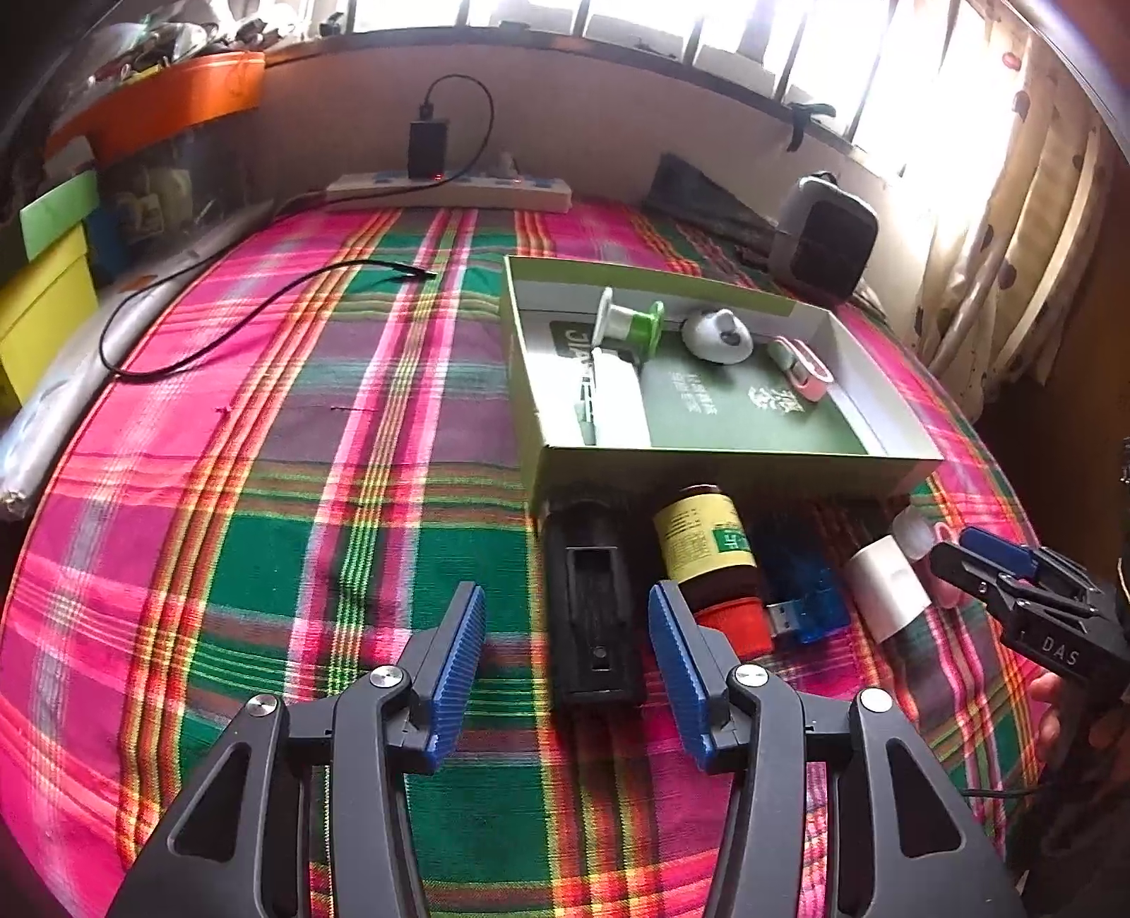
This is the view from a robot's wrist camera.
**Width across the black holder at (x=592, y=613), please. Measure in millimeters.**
Close to 24 millimeters.

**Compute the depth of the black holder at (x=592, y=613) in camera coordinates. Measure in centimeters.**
Estimated at 11.3 centimeters.

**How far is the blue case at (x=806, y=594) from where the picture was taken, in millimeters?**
It's about 140 millimeters away.

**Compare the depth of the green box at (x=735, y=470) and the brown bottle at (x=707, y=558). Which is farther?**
Looks like the green box.

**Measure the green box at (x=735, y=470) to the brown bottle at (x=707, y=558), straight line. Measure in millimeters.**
Around 42 millimeters.

